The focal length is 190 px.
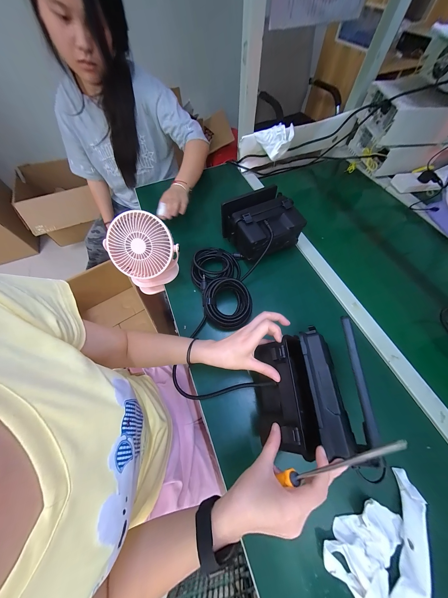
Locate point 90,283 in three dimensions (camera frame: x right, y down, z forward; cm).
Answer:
(-79.2, -9.1, 113.5)

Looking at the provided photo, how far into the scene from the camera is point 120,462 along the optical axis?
0.222 metres

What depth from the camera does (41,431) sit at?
161 millimetres

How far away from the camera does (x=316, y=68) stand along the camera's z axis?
1.458 metres

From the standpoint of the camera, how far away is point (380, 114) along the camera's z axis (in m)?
0.616

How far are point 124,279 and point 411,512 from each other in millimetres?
1367

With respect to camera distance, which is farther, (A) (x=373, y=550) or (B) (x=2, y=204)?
(B) (x=2, y=204)

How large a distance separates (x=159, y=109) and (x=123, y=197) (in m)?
0.442

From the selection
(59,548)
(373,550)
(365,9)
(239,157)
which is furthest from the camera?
(365,9)

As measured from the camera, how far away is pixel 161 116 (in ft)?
2.142

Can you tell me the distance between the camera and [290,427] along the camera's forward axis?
0.274 m

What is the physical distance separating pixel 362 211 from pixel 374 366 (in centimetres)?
66.5

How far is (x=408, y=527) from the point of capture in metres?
0.290

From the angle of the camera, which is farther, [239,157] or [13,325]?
[239,157]

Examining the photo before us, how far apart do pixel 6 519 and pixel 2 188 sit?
1.899 meters

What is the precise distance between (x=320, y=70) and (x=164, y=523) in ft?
8.404

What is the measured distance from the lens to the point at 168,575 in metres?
0.240

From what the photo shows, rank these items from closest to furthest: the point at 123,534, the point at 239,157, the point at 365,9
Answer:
the point at 123,534 → the point at 239,157 → the point at 365,9

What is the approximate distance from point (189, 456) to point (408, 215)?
1072mm

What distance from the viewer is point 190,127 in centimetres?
63.5

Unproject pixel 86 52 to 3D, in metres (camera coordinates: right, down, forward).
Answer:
(-0.387, -0.693, 0.536)

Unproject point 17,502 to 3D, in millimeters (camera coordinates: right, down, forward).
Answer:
(-144, 142, 133)

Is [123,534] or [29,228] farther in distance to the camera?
[29,228]
